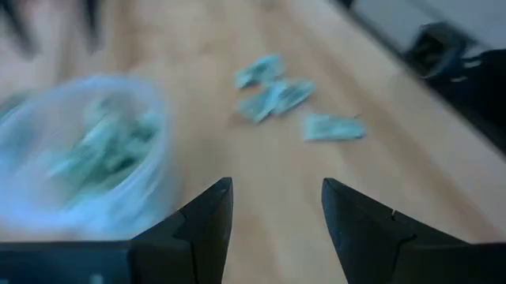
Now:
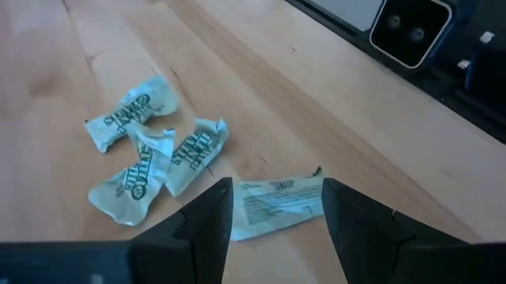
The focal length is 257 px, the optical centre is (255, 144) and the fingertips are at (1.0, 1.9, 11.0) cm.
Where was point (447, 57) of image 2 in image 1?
[448, 74]
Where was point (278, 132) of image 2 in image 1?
[337, 95]
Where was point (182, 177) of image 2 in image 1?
[283, 105]
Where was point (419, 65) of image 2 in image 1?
[429, 77]
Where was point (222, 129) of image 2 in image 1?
[307, 88]
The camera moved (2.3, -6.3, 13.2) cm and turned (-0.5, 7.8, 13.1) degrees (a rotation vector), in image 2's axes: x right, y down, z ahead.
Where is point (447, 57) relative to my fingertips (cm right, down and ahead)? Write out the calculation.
In image 1: (448, 74)
Lens distortion: small
Corrected for the turn = (448, 74) rotated by (0.5, -7.8, -13.1) degrees = (380, 42)
Disparity in x = 380 − 447 = -67 px
Pixels from centre = 380 − 255 = 125 px
Depth = (focal length × move right − pixels from centre × move ahead) / disparity = (257 × 2.3 − 125 × 13.2) / (-67) = (591.1 − 1650) / (-67) = -1058.9 / (-67) = 15.8 cm
Right of the camera ≈ 12.0 cm
Down from the camera ≈ -5.5 cm
From the fingertips = (right, down, depth) − fingertips = (12.0, -5.5, 15.8) − (1.0, 1.9, 11.0) = (11.0, -7.4, 4.8) cm
Between the fingers? no
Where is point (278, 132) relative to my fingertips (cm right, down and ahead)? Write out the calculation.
In image 1: (337, 95)
Lens distortion: small
Corrected for the turn = (337, 95) rotated by (0.5, -7.8, -13.1) degrees = (287, 81)
Disparity in y = 81 − 132 = -51 px
Pixels from centre = 81 − 144 = -63 px
Depth = (focal length × move down − pixels from centre × move ahead) / disparity = (257 × (-6.3) − (-63) × 13.2) / (-51) = (-1619.1 − (-831.6)) / (-51) = -787.5 / (-51) = 15.4 cm
Right of the camera = (x − centre x) × depth / focal length = (278 − 255) × 15.4 / 257 = 1.4 cm
Down from the camera = (y − centre y) × depth / focal length = (132 − 144) × 15.4 / 257 = -0.7 cm
From the fingertips = (right, down, depth) − fingertips = (1.4, -0.7, 15.4) − (1.0, 1.9, 11.0) = (0.4, -2.6, 4.4) cm
Between the fingers? no
